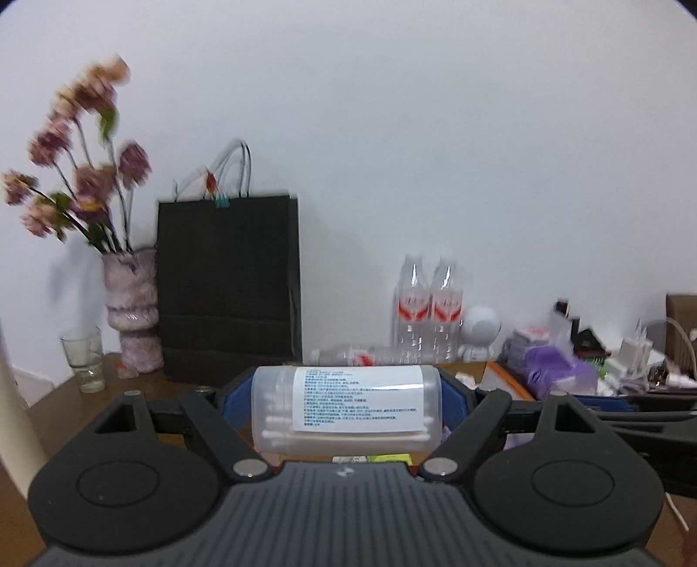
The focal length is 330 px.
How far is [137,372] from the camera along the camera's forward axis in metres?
0.54

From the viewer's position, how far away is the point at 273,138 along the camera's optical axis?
56.8 cm

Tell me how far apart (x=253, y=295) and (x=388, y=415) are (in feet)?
1.40

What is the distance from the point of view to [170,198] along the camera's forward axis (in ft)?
1.93

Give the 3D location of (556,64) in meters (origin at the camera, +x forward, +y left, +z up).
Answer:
(0.520, -0.508, 0.556)

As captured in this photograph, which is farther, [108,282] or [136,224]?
[136,224]

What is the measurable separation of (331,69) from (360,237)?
35.2 cm

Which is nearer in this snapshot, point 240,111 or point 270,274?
point 270,274

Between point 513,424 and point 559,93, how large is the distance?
813mm

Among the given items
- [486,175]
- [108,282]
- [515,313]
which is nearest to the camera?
[108,282]

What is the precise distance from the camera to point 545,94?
54.1cm

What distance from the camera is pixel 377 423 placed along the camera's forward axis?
0.397 feet

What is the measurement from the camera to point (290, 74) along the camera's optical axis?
53.8 centimetres

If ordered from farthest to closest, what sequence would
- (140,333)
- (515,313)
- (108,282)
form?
1. (515,313)
2. (140,333)
3. (108,282)

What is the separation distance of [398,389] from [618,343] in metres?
0.90

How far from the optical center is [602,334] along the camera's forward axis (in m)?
0.67

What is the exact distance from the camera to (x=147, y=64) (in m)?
0.51

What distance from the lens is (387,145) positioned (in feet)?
1.89

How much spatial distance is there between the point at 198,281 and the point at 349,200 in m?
0.31

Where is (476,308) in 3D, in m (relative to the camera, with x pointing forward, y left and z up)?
(0.604, -0.254, -0.030)

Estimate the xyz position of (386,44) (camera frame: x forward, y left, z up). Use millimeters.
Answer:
(524, -81, 511)

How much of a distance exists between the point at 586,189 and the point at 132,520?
865mm

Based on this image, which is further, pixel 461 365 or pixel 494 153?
pixel 494 153
